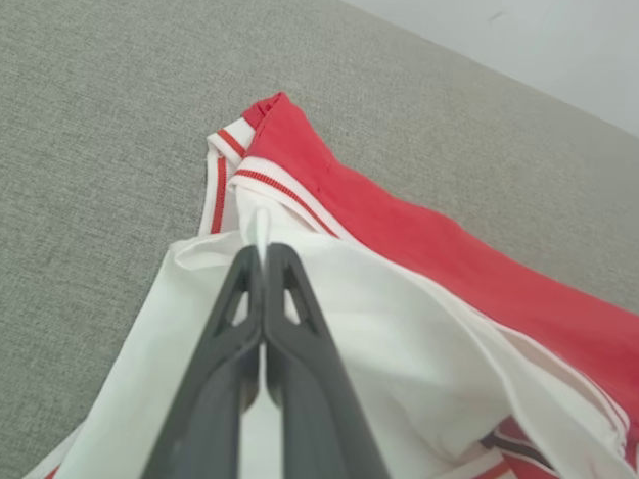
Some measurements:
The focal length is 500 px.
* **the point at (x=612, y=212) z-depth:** 0.348 metres.
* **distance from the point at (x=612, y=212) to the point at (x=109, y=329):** 0.325 metres.
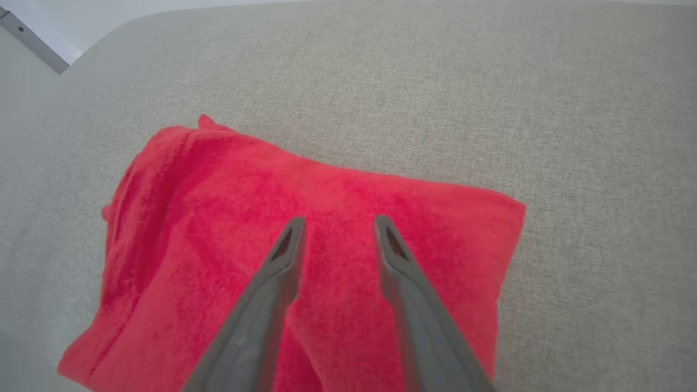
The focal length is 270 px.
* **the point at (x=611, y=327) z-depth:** 0.125 metres.
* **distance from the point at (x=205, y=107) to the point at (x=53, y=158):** 0.199 metres.
